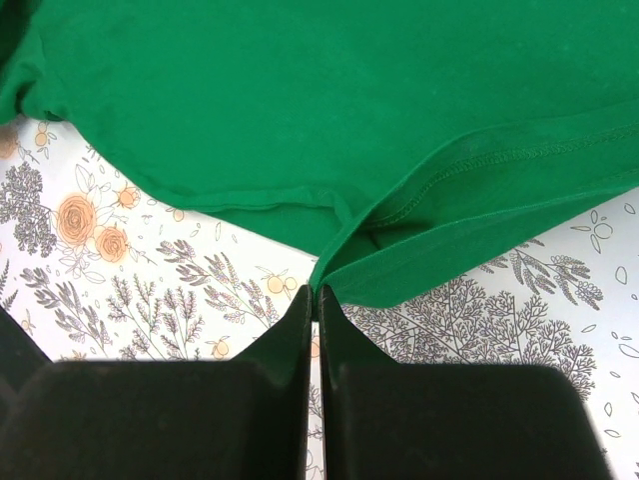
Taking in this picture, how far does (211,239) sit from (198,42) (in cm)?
13.8

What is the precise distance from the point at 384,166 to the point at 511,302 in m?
0.104

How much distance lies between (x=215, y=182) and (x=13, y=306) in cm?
22.1

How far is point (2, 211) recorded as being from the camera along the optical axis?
33.5cm

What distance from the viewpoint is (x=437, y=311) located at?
0.227m

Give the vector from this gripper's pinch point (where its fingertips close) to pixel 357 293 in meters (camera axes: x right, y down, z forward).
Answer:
(0.021, 0.006, 0.049)

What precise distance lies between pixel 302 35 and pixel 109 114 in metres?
0.159

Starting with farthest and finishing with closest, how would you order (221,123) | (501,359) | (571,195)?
(221,123) → (501,359) → (571,195)

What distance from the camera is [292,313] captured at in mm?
113

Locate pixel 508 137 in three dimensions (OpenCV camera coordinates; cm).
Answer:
(9.9, -5.6, 20.3)

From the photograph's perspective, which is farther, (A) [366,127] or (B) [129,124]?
(B) [129,124]

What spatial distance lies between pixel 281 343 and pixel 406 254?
0.115 m

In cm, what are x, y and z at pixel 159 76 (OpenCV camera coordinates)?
(-11.6, -12.1, 28.1)

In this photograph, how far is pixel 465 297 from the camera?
0.222 meters

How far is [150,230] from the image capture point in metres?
0.288

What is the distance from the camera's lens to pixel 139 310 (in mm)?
291

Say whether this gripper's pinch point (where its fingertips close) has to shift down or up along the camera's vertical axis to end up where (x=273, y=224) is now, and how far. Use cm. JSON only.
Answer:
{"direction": "up", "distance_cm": 3.2}

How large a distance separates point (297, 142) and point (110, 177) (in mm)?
155

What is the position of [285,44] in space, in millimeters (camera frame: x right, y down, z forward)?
(-23, -129, 253)

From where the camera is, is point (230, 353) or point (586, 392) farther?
point (230, 353)

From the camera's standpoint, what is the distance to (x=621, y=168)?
19.5 cm

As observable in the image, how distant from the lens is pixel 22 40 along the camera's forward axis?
315 mm

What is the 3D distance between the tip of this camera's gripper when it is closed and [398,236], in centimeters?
8.8

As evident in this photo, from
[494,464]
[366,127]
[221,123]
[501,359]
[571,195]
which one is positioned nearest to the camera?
[494,464]

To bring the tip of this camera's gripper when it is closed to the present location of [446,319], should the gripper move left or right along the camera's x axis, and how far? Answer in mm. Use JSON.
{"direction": "right", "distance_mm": 74}

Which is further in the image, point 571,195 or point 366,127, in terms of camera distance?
point 366,127

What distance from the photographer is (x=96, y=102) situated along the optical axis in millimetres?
297
